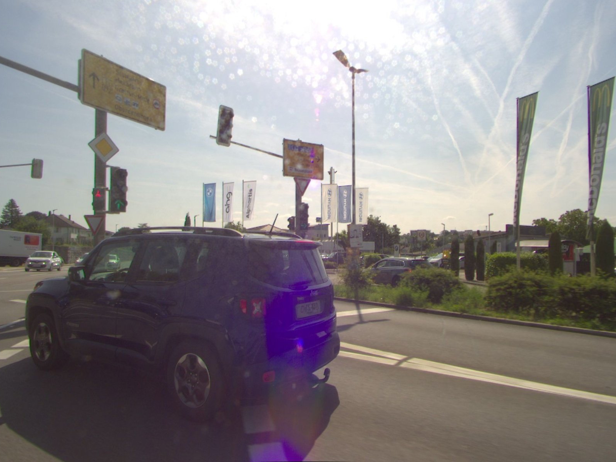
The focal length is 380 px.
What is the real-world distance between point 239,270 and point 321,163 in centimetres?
1402

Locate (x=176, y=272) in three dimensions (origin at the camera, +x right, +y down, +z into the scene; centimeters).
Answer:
(-139, 42, 395)

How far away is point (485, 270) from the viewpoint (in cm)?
2517

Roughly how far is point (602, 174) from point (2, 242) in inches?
1882

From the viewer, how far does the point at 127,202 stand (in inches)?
394

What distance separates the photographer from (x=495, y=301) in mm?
9249

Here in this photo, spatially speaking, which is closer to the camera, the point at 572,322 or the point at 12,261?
the point at 572,322

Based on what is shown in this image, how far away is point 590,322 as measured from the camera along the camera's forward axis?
7.71 meters

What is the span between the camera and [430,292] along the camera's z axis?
1070 centimetres

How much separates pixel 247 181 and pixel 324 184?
7.51m

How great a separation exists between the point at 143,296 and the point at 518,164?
790 inches

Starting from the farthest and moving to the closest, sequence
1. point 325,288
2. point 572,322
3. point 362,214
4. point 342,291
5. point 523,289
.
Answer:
point 362,214 → point 523,289 → point 572,322 → point 342,291 → point 325,288

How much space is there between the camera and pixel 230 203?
35667mm

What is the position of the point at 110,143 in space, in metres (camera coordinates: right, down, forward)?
(-5.23, -2.22, 9.95)

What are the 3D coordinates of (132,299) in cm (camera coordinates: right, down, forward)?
(-168, 63, 357)

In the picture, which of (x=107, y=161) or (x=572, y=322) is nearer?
(x=572, y=322)

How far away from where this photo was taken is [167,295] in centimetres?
340

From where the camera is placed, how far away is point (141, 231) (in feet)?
13.2

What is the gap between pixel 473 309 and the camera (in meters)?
9.64

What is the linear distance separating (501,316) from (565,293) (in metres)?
1.35

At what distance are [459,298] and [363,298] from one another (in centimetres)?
284

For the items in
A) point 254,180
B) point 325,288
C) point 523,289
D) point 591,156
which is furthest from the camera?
point 254,180

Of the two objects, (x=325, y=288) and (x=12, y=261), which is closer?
(x=325, y=288)
